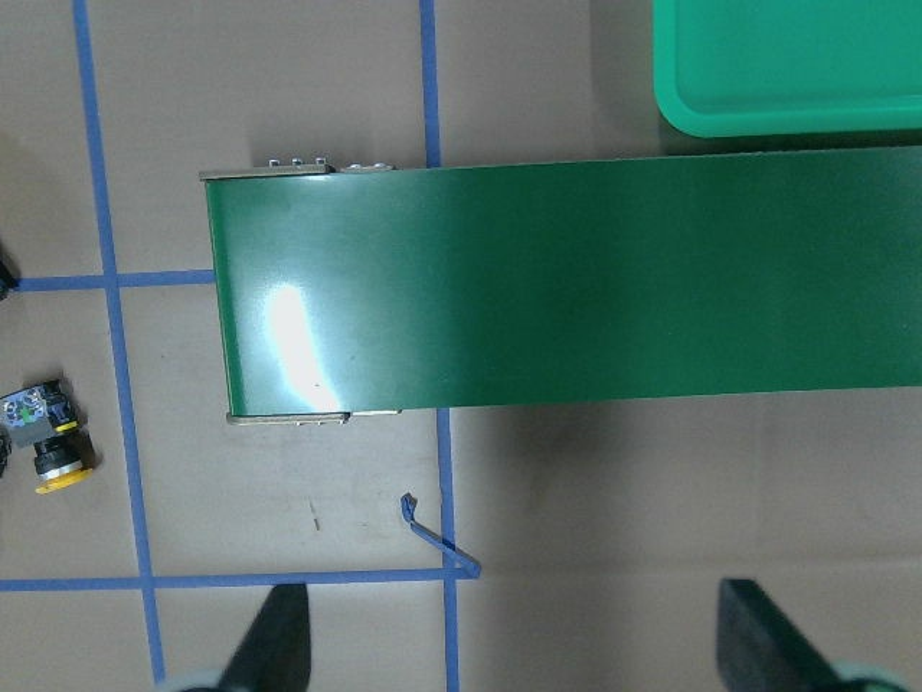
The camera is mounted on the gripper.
* **the yellow button near 51,434 left/right from fingers (m):** 0.310 left
* **fingertips to the yellow button near 51,434 along approach axis (m):** 0.316
